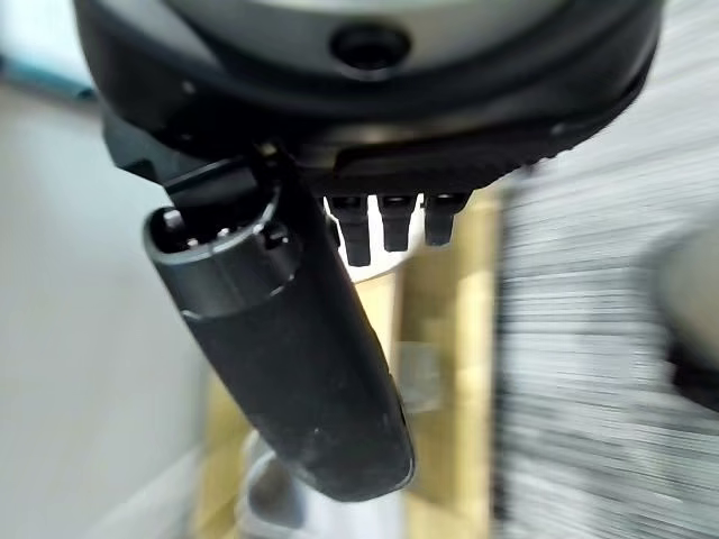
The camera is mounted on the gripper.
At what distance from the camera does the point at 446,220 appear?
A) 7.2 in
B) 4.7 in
B) 4.7 in
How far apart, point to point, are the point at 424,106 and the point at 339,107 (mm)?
13 mm
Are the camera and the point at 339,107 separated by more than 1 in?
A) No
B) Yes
B) Yes
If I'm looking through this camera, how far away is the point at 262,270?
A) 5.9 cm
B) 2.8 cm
A) 5.9 cm
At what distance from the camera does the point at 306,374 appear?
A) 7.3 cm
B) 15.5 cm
A) 7.3 cm
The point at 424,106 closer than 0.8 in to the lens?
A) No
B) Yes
A) No
